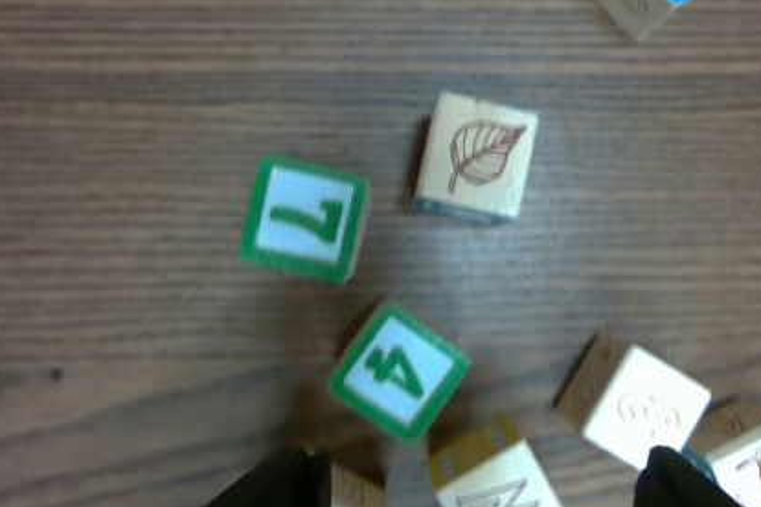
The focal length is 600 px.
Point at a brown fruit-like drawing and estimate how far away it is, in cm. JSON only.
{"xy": [484, 140], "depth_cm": 16.6}
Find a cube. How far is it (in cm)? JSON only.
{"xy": [495, 496], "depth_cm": 17.0}
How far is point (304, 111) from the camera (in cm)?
19.1
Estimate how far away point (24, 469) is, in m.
0.184
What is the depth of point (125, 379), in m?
0.186
